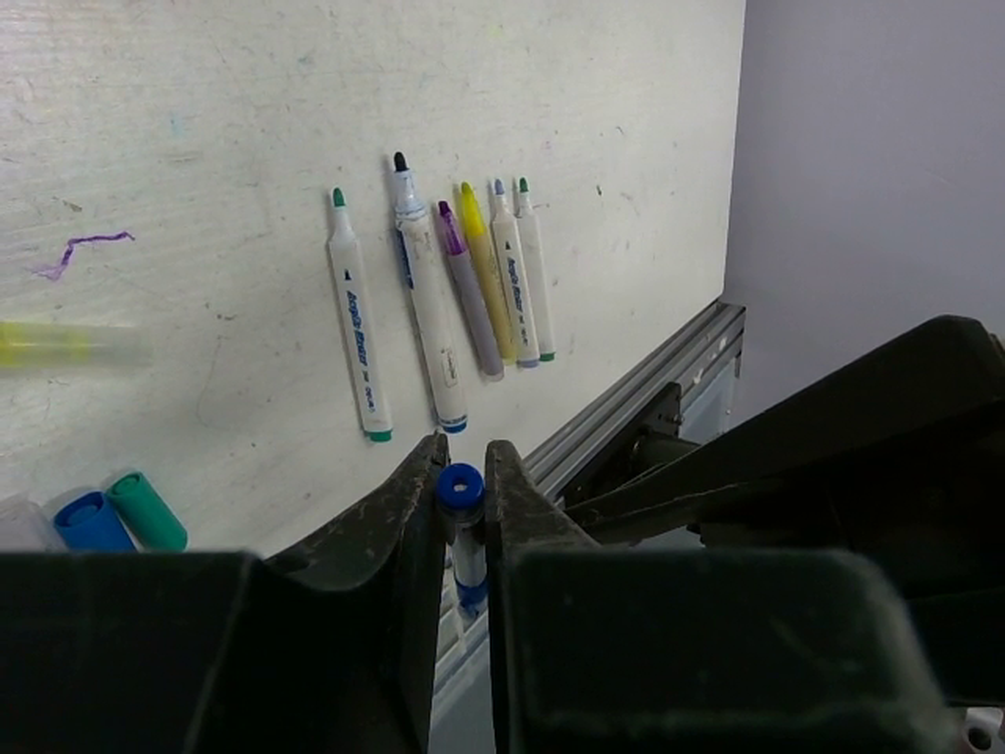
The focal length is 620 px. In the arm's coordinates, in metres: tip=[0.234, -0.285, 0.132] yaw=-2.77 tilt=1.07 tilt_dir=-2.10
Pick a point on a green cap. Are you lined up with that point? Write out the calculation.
Green cap: at (145, 509)
Where the gripper would land if lowered vertically: (201, 371)
Offset right in the picture: about -0.030 m
Offset up in the picture: about -0.038 m
Picture right, in the arm's axes = (cos(yaw), sin(yaw)) = (cos(-2.77), sin(-2.77)) = (-0.932, -0.363)
Picture up, in the arm's axes = (-sin(yaw), cos(yaw)) = (0.363, -0.932)
Move = offset right * picture right + offset up * picture up = -0.030 * (-0.932, -0.363) + (-0.038) * (0.363, -0.932) = (0.014, 0.046) m
Target = tip + move = (0.234, -0.285) + (0.014, 0.046) = (0.248, -0.239) m
Length of the move = sqrt(0.014^2 + 0.046^2) = 0.048 m
Lined up (within 0.02 m)? 0.048 >= 0.02, so no
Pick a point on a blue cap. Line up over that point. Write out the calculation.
Blue cap: at (91, 522)
Where the gripper would land if lowered vertically: (201, 371)
Offset right in the picture: about -0.046 m
Offset up in the picture: about -0.033 m
Picture right, in the arm's axes = (cos(yaw), sin(yaw)) = (cos(-2.77), sin(-2.77)) = (-0.932, -0.363)
Picture up, in the arm's axes = (-sin(yaw), cos(yaw)) = (0.363, -0.932)
Move = offset right * picture right + offset up * picture up = -0.046 * (-0.932, -0.363) + (-0.033) * (0.363, -0.932) = (0.031, 0.047) m
Target = tip + move = (0.234, -0.285) + (0.031, 0.047) = (0.265, -0.238) m
Length of the move = sqrt(0.031^2 + 0.047^2) = 0.056 m
Lined up before moving (within 0.02 m)? 0.056 >= 0.02, so no
